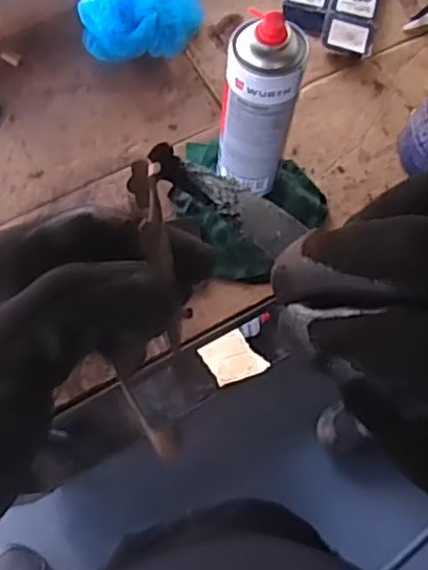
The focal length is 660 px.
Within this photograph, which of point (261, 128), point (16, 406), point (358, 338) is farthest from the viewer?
point (261, 128)

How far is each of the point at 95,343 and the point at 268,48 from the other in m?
0.383

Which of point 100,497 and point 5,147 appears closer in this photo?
point 5,147

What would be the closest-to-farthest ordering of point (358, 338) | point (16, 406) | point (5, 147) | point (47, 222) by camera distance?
1. point (358, 338)
2. point (16, 406)
3. point (47, 222)
4. point (5, 147)

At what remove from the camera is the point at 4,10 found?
2.362 feet

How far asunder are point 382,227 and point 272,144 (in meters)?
0.455

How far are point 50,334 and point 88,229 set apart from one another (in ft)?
0.217

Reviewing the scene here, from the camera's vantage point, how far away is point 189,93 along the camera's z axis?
28.89 inches

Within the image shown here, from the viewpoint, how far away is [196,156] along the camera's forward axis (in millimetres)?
707

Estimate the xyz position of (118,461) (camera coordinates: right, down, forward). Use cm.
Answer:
(-19.5, 35.1, 138.2)

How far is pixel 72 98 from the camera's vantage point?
728 mm

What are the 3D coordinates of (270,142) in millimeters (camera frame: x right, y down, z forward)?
(52, -131, 604)

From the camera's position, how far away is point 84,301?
0.196m

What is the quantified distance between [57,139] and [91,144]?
0.127ft

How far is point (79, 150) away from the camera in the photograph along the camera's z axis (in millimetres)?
712

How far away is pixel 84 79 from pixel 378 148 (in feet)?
1.118

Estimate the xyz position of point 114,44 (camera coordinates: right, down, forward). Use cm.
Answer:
(-11.3, -27.4, 72.1)

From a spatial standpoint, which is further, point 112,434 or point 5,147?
point 112,434

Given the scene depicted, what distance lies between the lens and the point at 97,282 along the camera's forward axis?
0.199m

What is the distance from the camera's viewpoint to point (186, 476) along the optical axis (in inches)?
54.58

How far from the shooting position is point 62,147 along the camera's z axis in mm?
713

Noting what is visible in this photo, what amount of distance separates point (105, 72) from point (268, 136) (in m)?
0.254

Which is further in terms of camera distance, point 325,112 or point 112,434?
point 112,434
